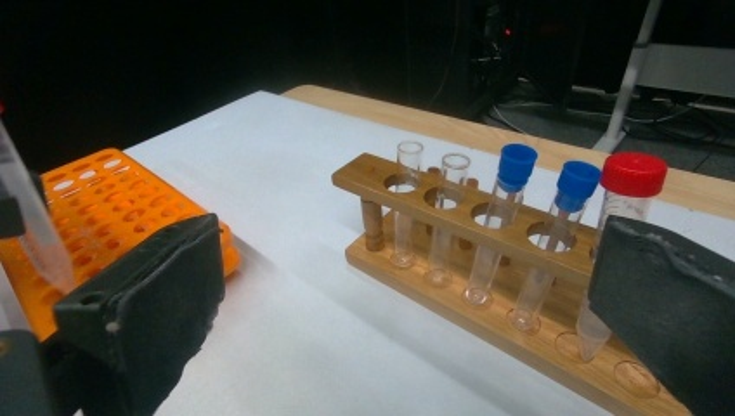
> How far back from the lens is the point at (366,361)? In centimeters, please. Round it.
approx. 23 cm
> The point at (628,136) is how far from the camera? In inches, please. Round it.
approx. 63 in
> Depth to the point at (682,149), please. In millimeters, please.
approx. 1474 mm
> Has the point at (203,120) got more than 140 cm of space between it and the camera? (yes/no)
no
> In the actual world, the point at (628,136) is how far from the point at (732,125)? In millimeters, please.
approx. 418 mm
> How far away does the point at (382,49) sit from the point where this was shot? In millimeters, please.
approx. 1560 mm
